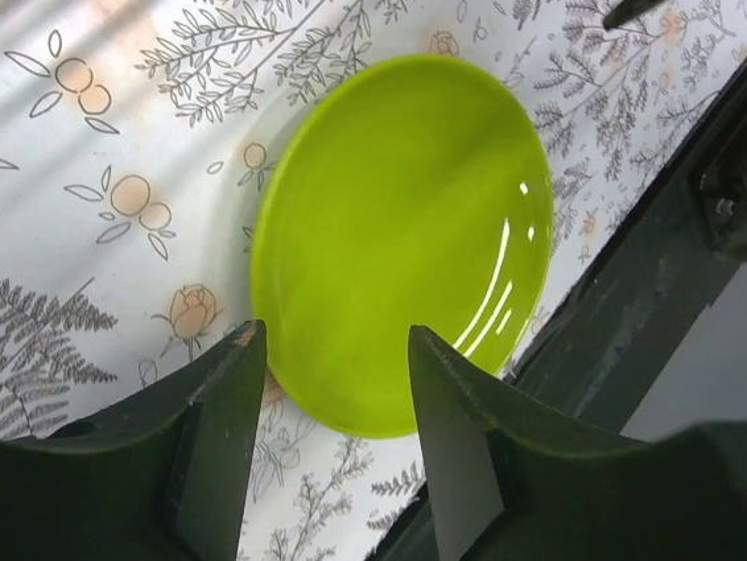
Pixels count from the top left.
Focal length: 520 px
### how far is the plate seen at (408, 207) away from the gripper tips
Roughly 8.1cm.

